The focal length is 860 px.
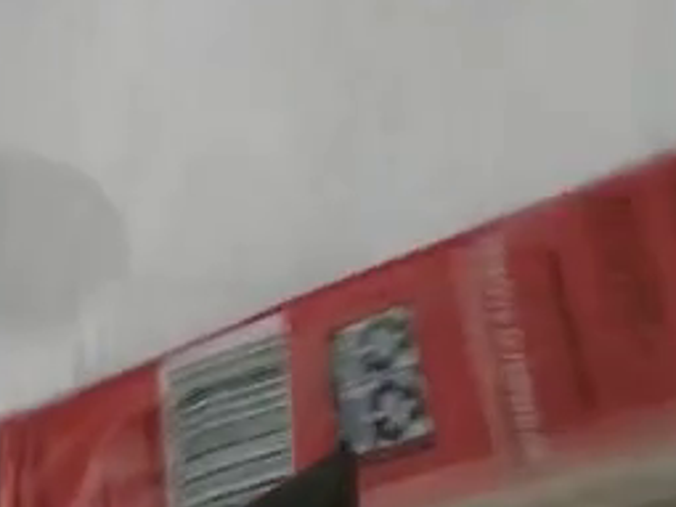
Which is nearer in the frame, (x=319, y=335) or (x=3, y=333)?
(x=319, y=335)

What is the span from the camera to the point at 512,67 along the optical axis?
0.486ft

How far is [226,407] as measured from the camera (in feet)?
0.491

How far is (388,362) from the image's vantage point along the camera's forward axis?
13.4cm

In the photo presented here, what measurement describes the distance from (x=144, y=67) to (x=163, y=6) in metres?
0.014

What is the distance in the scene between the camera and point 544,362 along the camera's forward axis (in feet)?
0.394

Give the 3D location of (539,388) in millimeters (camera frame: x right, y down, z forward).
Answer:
(29, 19, 119)

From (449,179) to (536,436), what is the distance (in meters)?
0.051

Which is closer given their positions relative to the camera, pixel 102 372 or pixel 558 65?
pixel 558 65

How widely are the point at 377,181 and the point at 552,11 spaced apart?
0.042 meters

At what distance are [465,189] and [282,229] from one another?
0.039 metres

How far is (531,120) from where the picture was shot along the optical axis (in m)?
0.144

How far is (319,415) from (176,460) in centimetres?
3.1

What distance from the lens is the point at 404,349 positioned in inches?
5.24

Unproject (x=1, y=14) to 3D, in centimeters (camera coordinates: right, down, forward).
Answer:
(-8.0, -5.7, 22.9)

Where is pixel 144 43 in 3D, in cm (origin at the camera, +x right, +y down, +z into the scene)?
(-4.1, -4.5, 19.9)

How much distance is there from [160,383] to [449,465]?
6.1cm

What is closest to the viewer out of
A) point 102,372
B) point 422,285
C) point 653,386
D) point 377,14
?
point 653,386

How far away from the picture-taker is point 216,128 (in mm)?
183

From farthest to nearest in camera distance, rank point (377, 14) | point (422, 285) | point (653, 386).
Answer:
point (377, 14), point (422, 285), point (653, 386)

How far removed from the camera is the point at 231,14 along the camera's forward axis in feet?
0.612

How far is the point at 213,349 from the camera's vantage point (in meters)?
0.155

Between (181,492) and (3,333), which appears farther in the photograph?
(3,333)
